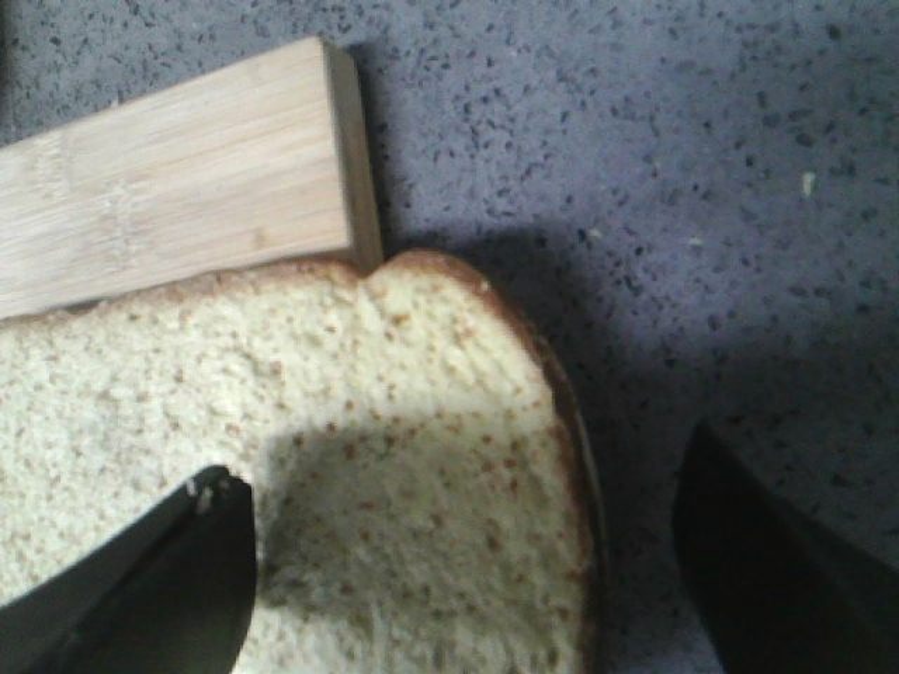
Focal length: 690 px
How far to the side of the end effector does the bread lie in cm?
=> 1.3cm to the left
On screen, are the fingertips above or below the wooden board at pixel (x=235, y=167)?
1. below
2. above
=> 1. below
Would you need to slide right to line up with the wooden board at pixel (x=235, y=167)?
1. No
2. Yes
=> 1. No
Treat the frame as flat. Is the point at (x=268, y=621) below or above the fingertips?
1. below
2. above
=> 1. below
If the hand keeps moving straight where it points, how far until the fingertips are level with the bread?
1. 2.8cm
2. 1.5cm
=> 2. 1.5cm
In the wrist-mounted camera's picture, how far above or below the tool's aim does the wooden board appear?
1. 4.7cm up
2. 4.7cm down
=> 1. 4.7cm up
